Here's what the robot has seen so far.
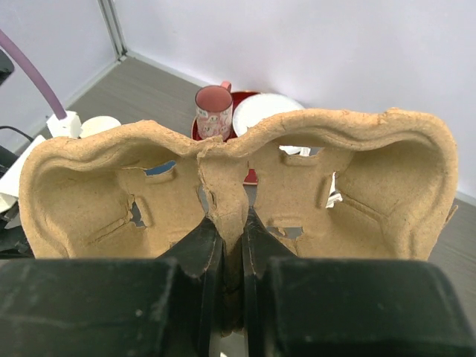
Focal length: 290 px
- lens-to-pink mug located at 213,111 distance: 64.8 cm
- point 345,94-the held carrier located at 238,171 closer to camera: the held carrier located at 238,171
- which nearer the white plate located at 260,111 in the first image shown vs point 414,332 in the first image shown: point 414,332 in the first image shown
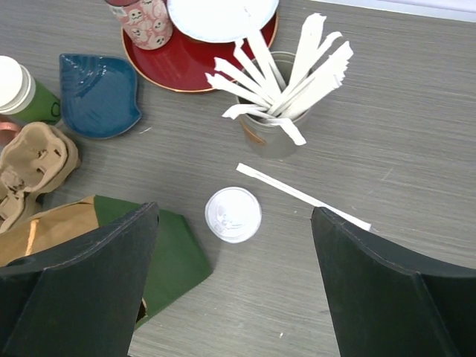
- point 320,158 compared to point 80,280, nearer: point 80,280
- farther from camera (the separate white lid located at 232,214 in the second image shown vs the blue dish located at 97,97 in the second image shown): the blue dish
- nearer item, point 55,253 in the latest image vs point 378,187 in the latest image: point 55,253 in the latest image
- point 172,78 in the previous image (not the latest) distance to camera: 86.7 cm
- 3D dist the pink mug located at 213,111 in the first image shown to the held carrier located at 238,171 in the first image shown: 57.1 cm
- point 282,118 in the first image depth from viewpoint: 8.9 cm
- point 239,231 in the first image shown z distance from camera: 10.1 cm
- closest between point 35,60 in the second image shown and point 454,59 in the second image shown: point 454,59 in the second image shown
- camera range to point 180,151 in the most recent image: 52.8 cm
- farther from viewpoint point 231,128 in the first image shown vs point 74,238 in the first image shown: point 231,128 in the first image shown
